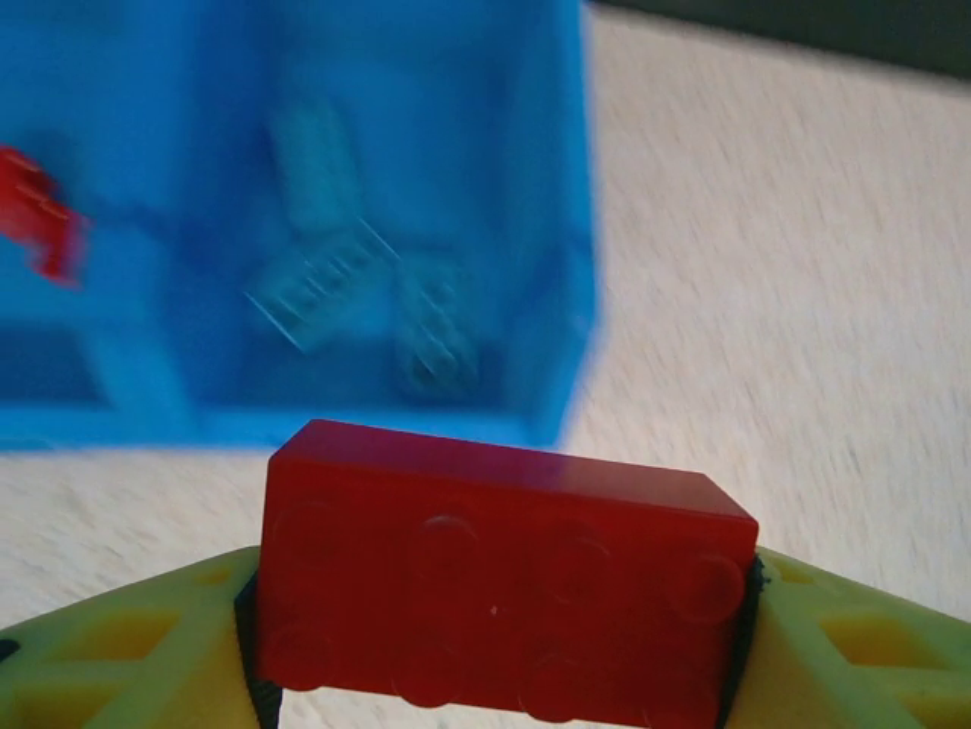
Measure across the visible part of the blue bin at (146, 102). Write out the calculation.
Real size ≈ 16.0 cm
Opposite edges: (90, 224), (592, 224)
Size in pixels = 592 - 90 = 502 px
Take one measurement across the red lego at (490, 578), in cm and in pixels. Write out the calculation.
Real size ≈ 6.0 cm
Opposite edges: (263, 549), (736, 610)
Size in pixels = √((736 - 263)² + (610 - 549)²) = 477 px
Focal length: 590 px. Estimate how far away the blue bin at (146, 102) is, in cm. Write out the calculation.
Distance from the camera = focal length · real size / size in pixels = 590 · 16.0 / 502 = 18.8 cm
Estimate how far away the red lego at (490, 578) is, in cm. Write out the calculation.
Distance from the camera = focal length · real size / size in pixels = 590 · 6.0 / 477 = 7.4 cm
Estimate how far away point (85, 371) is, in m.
0.27
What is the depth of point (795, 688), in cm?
6.5
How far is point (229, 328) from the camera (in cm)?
25.6
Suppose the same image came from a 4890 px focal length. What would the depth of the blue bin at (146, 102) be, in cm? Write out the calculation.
Distance from the camera = focal length · real size / size in pixels = 4890 · 16.0 / 502 = 155.9 cm
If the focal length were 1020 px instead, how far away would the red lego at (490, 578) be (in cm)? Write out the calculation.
Distance from the camera = focal length · real size / size in pixels = 1020 · 6.0 / 477 = 12.8 cm
